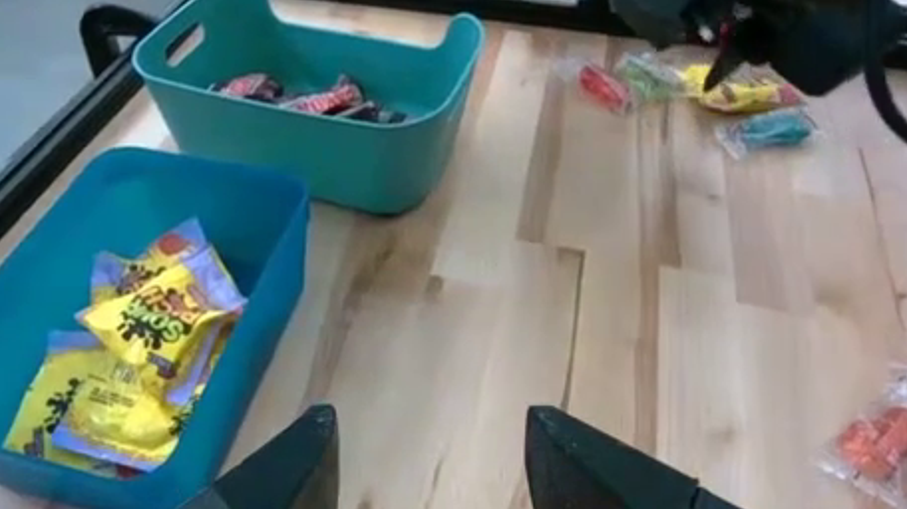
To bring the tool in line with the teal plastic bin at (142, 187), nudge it left.
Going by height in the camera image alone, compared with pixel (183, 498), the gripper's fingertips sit higher.
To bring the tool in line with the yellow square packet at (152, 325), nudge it left.
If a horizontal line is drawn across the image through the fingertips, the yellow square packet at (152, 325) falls above it.
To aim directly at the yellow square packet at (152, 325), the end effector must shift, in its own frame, down.
